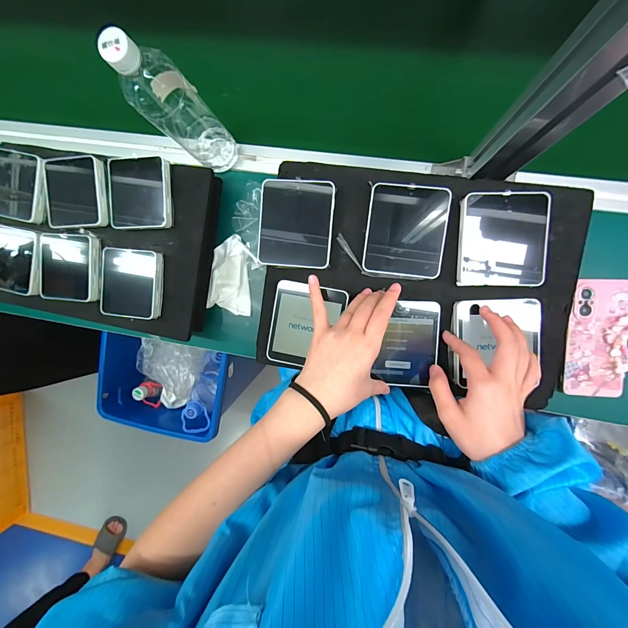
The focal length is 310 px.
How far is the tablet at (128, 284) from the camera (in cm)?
45.3
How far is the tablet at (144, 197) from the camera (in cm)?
44.2
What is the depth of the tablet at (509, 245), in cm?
33.4
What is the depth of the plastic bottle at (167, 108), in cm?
38.7
